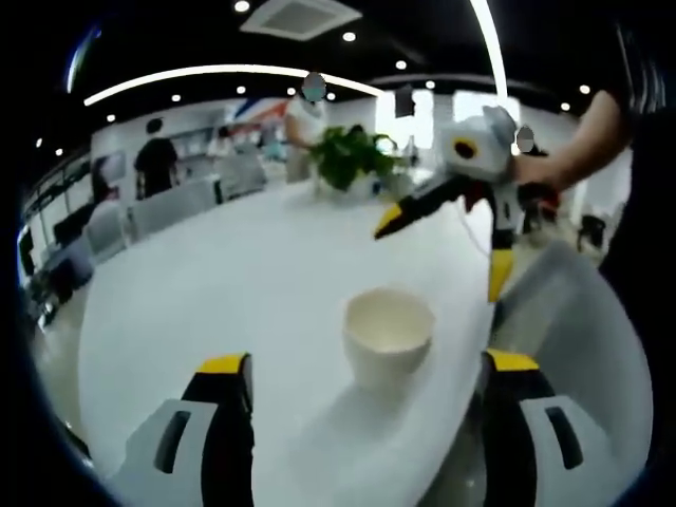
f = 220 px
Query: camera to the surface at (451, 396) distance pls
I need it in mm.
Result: 212 mm.
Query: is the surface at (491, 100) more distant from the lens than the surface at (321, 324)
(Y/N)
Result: Y.
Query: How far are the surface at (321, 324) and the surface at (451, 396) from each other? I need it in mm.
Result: 208 mm.
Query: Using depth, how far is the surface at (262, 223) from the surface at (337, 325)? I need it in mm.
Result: 540 mm.
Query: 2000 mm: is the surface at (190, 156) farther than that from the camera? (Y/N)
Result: Y.
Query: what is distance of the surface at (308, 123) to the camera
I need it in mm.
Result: 1436 mm.
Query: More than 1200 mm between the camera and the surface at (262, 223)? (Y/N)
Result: N.
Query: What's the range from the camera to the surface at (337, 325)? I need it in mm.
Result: 322 mm.
